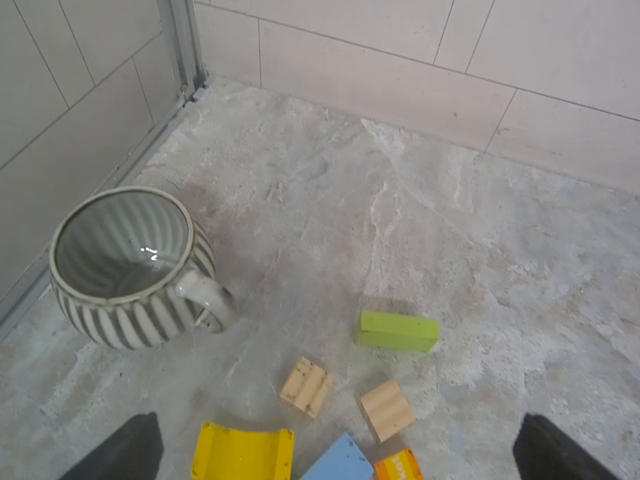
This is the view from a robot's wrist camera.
Query: Looking across the image horizontally, which side of the mug are the gripper fingers on? Format: JSON
Result: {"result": "right"}
Query: Which side of the yellow arch is the mug on in the image, left or right? Format: JSON
Result: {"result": "left"}
Query: would the gripper's fingertips end up short of the mug after going 30 centimeters forward? Format: JSON
Result: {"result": false}
Query: With respect to the picture, does the yellow arch head down or up to reach the mug? Format: JSON
Result: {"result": "up"}
